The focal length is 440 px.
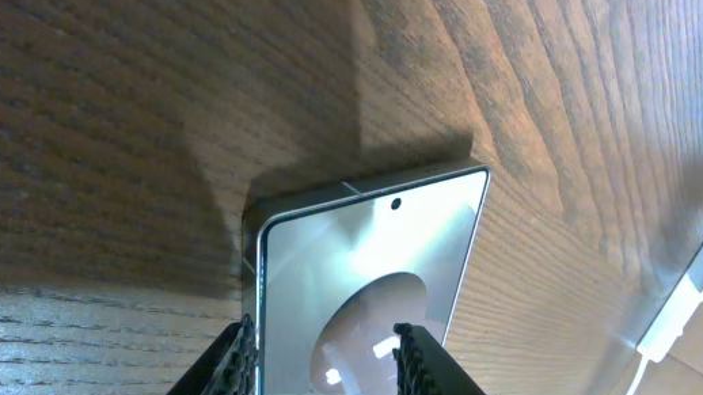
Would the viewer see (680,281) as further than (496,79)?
Yes

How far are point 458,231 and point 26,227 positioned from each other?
116mm

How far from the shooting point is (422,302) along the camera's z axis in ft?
0.498

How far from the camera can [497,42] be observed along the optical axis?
0.130m

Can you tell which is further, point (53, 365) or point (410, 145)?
point (410, 145)

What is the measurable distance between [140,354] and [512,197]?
142 millimetres

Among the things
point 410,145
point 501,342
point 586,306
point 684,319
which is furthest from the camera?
point 684,319

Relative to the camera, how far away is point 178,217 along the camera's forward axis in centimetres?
8.9

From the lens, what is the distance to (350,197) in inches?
4.29

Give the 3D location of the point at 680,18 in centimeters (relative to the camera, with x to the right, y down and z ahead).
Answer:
(15.8, -8.6, 21.2)

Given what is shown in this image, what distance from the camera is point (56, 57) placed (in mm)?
65

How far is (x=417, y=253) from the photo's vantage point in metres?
0.137

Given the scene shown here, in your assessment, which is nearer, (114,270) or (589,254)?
(114,270)

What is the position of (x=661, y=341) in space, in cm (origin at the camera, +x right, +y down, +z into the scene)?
(40.5, 18.8, 58.1)

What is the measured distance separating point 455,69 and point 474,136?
0.089ft

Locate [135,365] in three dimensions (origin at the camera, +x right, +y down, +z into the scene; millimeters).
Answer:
(-48, 37, 97)

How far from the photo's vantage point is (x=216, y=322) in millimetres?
107

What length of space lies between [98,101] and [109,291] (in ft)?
0.124

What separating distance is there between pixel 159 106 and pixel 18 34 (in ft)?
0.073

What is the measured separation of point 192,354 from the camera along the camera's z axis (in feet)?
0.347

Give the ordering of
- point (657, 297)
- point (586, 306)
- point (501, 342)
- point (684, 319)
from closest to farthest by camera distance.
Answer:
point (501, 342), point (586, 306), point (657, 297), point (684, 319)

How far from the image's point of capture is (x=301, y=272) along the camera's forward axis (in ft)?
0.357

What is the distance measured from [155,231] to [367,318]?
0.242 feet
